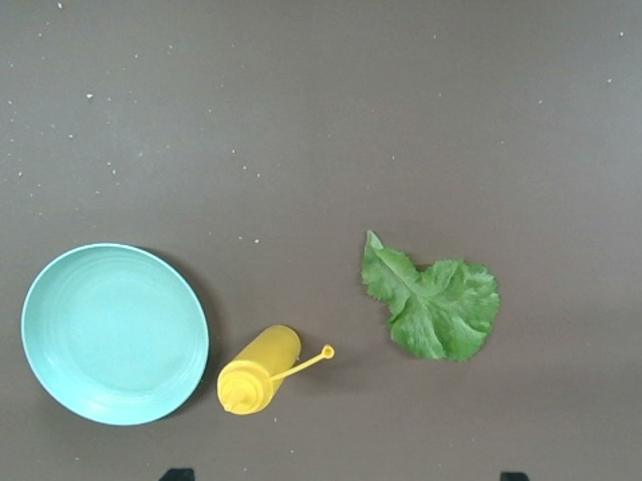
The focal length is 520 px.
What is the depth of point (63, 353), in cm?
56.4
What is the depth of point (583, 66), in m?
0.524
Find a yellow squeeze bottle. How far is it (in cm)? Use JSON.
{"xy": [251, 379], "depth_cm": 42.2}
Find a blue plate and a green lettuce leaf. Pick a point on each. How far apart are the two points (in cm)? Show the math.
Blue plate: pixel (113, 327), depth: about 56.5 cm
Green lettuce leaf: pixel (444, 306), depth: about 55.6 cm
Difference across the image: about 36.2 cm
Depth difference = 56.5 - 55.6 = 0.9 cm
Straight-line distance = sqrt(difference across the image^2 + depth difference^2) = sqrt(36.2^2 + 0.9^2) = 36.2 cm
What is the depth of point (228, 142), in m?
0.536
